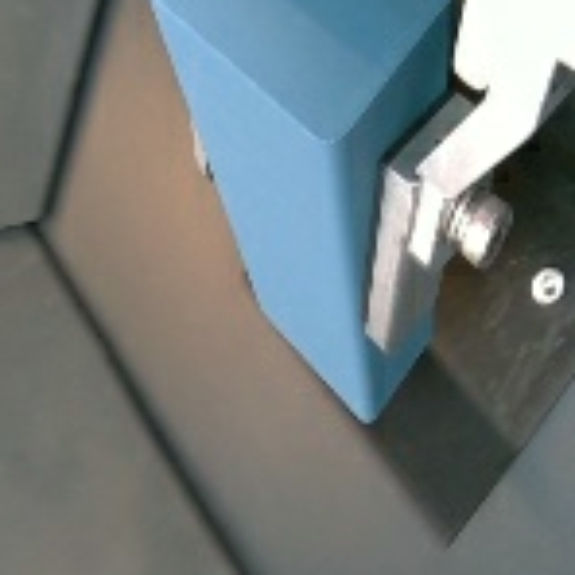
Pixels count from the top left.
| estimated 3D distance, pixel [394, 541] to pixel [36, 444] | 21.9 cm |
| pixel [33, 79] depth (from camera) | 37.2 cm |
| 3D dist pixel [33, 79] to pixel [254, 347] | 19.0 cm |
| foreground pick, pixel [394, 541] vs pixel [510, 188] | pixel [510, 188] |
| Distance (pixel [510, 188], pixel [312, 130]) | 14.6 cm |
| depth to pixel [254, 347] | 31.5 cm |
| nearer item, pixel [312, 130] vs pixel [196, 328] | pixel [312, 130] |
